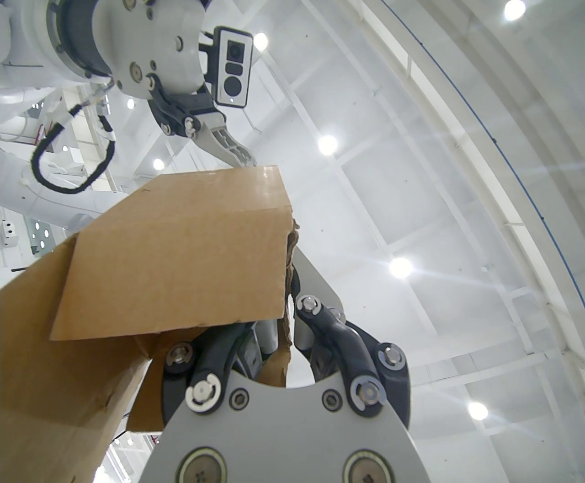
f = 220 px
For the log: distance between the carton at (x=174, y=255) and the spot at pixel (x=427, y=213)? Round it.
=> around 5.1 m
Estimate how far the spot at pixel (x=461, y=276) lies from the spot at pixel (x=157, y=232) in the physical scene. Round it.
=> around 5.1 m
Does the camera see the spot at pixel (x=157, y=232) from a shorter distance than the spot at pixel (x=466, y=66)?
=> yes
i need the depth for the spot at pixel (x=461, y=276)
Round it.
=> around 3.9 m
